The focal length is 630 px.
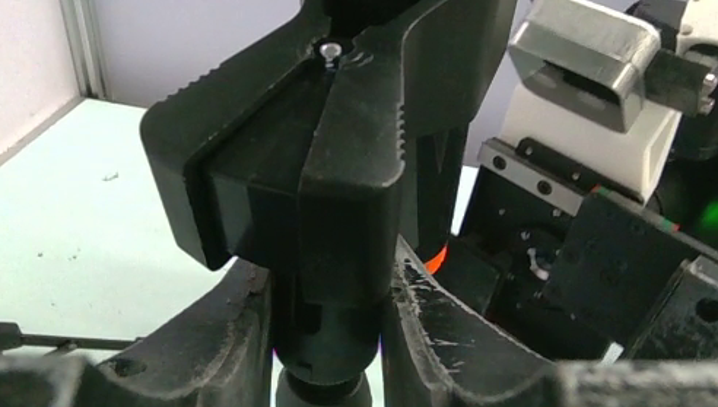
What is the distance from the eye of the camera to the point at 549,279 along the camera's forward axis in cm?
24.0

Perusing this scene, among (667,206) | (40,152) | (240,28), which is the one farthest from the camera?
(240,28)

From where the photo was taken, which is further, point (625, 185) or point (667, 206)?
point (667, 206)

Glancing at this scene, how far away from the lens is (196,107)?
9.2 cm

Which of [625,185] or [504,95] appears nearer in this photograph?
[625,185]

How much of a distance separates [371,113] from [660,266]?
0.520 ft

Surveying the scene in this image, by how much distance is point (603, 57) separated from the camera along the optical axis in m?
0.19

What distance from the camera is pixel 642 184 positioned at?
220 millimetres

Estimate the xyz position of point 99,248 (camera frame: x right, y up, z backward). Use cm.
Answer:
(-25.0, -4.3, -59.8)

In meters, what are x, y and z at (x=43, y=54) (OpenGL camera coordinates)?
(-0.402, 0.189, -0.774)

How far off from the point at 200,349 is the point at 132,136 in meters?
0.73

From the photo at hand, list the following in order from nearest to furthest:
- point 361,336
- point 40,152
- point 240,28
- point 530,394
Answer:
point 530,394 → point 361,336 → point 40,152 → point 240,28

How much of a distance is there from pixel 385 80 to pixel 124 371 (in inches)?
2.13

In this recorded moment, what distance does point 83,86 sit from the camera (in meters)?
0.86

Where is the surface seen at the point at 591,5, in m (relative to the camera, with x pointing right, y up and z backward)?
(0.072, 0.062, -0.194)

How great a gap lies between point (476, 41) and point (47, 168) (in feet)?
2.25

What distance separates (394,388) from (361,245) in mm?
35

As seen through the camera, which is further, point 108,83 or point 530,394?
point 108,83

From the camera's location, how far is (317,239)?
0.284 feet

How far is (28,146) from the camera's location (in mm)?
726

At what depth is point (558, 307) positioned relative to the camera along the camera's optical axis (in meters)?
0.26

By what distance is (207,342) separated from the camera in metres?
0.09

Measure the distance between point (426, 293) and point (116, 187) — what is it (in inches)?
25.01
